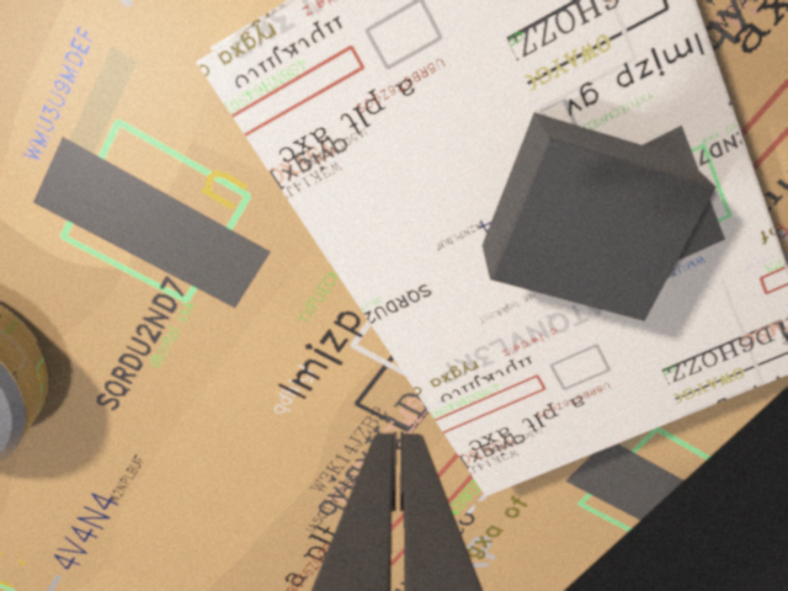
Input: Does the book seen at (430, 176) lie on the left-hand or right-hand side of the gripper?
Output: Right.
Input: What left/right and up/down correction puts point (606, 445) dead ahead of the jaws?
Output: Right by 4 inches / down by 5 inches.
Input: Check whether the box seen at (592, 218) lies right of the TCP. Reply YES or NO.
Output: YES.
